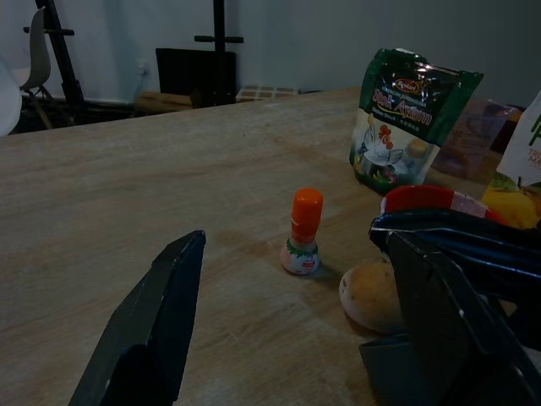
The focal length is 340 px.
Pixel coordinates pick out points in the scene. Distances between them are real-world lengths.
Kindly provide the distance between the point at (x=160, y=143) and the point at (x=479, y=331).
23.4 inches

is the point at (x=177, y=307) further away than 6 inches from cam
No

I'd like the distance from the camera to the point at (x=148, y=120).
26.4 inches

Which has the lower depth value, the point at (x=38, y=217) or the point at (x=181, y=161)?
The point at (x=38, y=217)

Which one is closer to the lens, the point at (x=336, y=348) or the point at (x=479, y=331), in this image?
The point at (x=479, y=331)

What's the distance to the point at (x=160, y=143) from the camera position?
23.5 inches

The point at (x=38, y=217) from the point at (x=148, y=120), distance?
12.3 inches

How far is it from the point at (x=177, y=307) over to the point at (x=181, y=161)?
19.5 inches

